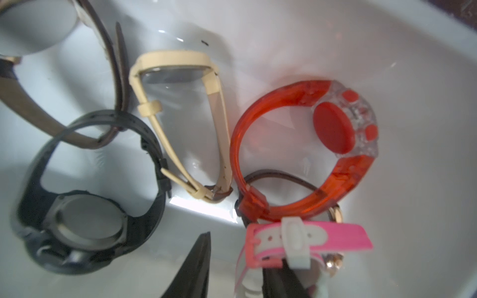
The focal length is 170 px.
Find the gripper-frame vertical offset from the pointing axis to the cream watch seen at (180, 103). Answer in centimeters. 6.4 up
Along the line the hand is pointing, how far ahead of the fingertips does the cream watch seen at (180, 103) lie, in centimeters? 4.3
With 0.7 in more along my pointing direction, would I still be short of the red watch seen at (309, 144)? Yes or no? Yes.
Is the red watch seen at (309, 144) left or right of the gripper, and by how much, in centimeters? 5.1 right
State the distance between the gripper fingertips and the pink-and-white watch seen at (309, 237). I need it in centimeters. 4.4
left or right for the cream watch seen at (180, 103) left
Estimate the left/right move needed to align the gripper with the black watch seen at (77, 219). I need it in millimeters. 82 left
